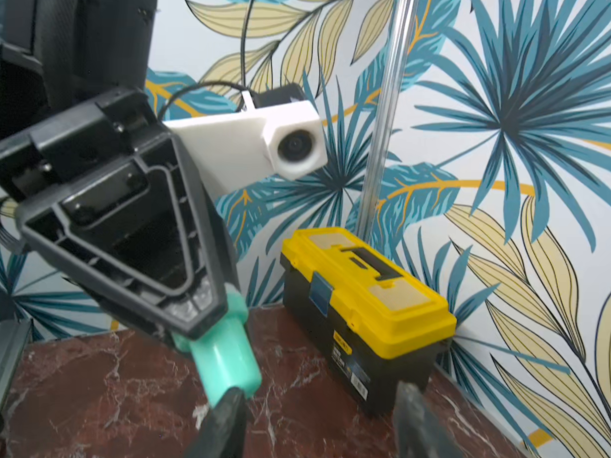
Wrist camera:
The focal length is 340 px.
[request] What's the left/right, up/down, in/out move that gets the jaws onto the green cap, in centimeters? No need to be exact. Number only. Positive means right and down and forward.
[reply] -3, 0, 2
